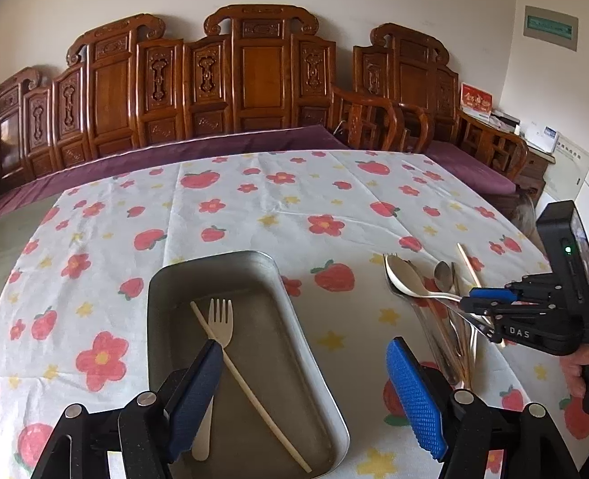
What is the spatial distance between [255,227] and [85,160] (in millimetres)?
1191

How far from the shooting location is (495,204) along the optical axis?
0.988m

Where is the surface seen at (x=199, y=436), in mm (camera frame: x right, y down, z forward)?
(-76, 150, 166)

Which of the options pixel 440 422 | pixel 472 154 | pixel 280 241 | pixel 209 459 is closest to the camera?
pixel 440 422

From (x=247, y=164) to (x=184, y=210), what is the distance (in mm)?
208

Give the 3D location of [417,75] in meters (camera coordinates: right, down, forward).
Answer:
(0.652, -0.924, 1.225)

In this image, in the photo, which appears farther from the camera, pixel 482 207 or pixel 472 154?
pixel 472 154

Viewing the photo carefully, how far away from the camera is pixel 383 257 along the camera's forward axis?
0.354 meters

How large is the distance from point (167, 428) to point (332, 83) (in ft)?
4.528

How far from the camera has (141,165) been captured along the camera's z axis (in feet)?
2.892

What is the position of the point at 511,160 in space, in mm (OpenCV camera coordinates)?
(1080, -440, 1042)

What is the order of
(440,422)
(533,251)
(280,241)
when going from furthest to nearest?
(533,251) > (280,241) > (440,422)

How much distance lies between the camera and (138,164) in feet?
2.930

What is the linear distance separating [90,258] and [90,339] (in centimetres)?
15.1

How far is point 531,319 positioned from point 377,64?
4.673 feet

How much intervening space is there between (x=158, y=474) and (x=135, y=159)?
1142 mm

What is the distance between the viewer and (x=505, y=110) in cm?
143.0

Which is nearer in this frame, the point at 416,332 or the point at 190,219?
the point at 416,332

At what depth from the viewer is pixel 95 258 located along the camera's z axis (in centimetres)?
33.0

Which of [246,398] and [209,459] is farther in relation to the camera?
[246,398]

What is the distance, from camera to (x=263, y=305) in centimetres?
28.2

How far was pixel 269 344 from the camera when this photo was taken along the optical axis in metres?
0.245

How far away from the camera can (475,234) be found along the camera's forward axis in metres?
0.425
